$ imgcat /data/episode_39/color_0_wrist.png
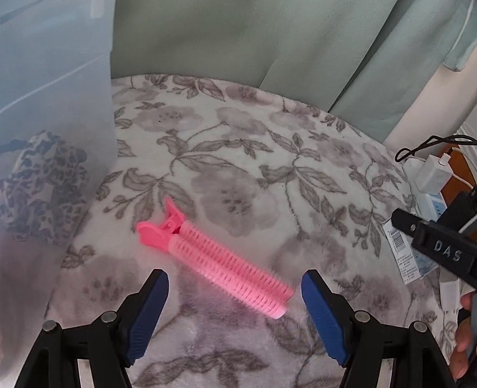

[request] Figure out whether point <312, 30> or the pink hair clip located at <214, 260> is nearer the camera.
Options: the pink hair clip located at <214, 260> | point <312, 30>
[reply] the pink hair clip located at <214, 260>
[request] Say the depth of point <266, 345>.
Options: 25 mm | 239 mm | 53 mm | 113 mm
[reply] 113 mm
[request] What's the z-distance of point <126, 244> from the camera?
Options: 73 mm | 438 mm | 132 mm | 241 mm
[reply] 132 mm
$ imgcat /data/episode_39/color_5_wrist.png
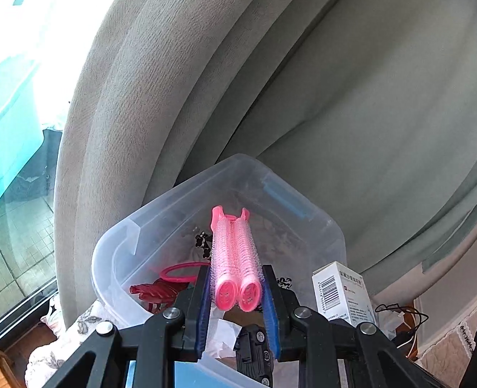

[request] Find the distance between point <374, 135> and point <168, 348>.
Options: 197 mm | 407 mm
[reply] 407 mm
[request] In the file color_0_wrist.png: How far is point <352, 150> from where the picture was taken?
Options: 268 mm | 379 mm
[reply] 268 mm
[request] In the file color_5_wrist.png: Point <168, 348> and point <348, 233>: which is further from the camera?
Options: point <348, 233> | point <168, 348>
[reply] point <348, 233>
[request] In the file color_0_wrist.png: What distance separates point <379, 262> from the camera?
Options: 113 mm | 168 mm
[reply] 168 mm
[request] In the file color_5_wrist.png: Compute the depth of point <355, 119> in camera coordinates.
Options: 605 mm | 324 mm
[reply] 324 mm
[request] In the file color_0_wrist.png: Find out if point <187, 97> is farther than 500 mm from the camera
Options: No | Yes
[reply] No
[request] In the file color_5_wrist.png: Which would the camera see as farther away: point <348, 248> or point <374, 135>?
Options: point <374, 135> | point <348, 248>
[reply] point <348, 248>
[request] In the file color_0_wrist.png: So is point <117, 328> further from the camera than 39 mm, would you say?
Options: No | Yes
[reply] Yes
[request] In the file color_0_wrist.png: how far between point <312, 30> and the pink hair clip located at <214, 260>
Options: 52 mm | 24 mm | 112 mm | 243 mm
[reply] 243 mm
